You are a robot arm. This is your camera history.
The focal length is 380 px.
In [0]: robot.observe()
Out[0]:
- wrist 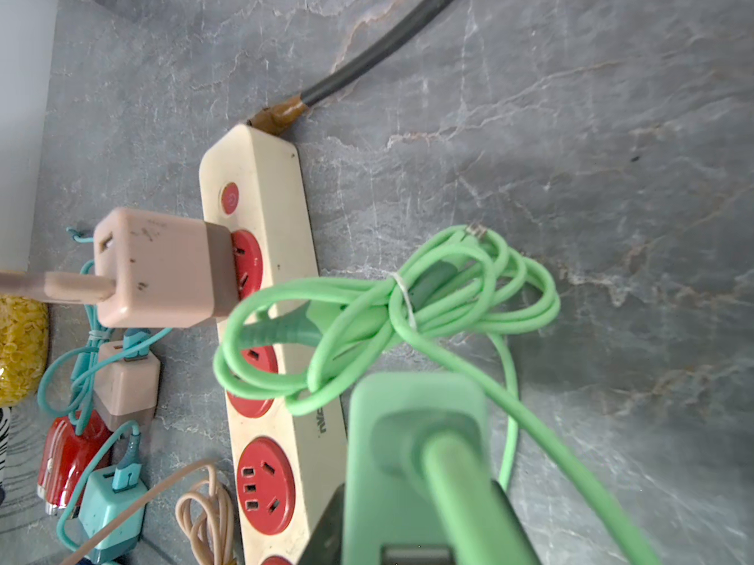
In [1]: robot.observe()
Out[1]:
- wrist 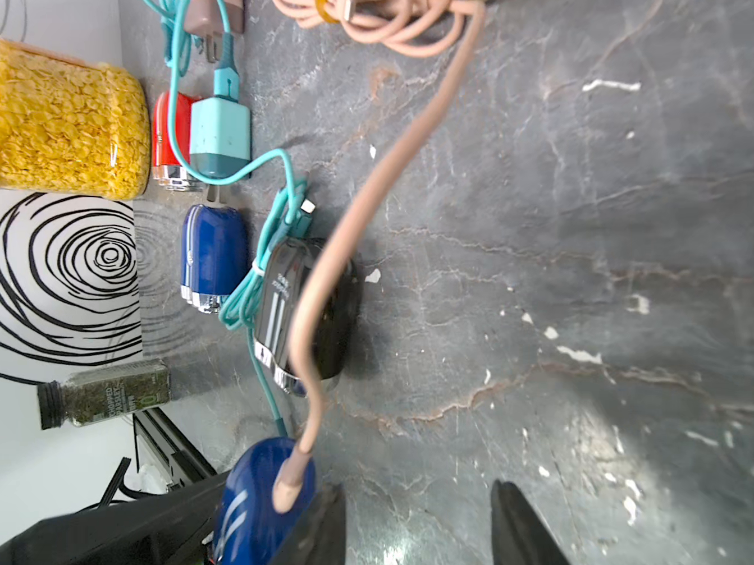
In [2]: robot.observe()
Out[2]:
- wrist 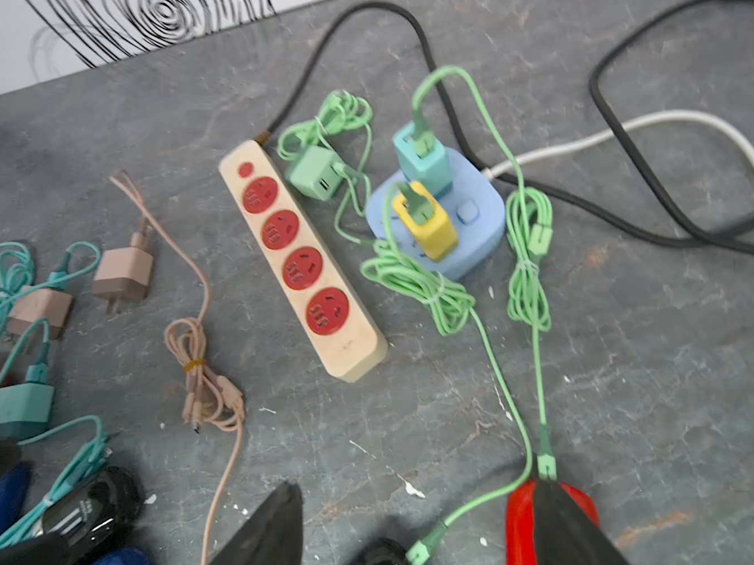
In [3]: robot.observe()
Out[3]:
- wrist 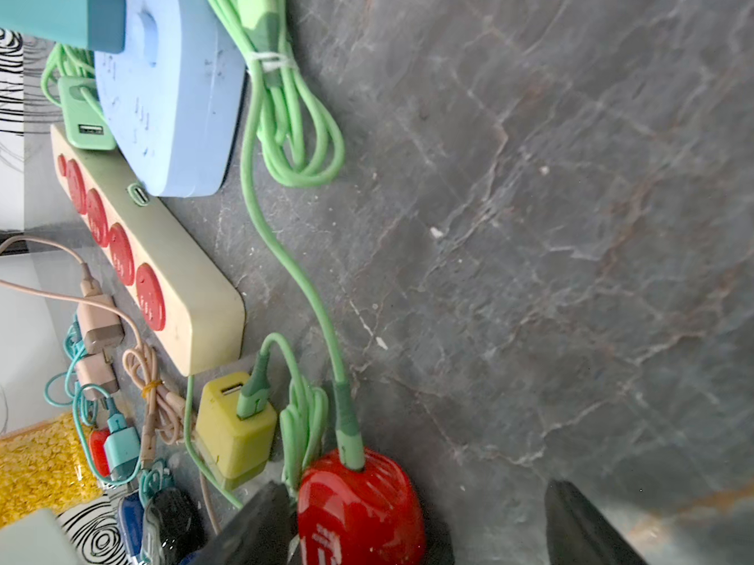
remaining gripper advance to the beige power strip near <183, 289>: 4.4 inches
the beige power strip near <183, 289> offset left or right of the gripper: 4.9 inches to the left
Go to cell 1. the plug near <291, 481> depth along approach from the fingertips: 0.7 inches
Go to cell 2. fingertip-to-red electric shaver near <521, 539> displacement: 2.4 inches to the right, 5.4 inches down and 3.0 inches forward
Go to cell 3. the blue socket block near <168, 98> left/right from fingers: 4.0 inches to the left
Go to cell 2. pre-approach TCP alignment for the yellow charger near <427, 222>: 0.2 inches to the right and 0.4 inches up
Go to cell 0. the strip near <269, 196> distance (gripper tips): 5.6 inches
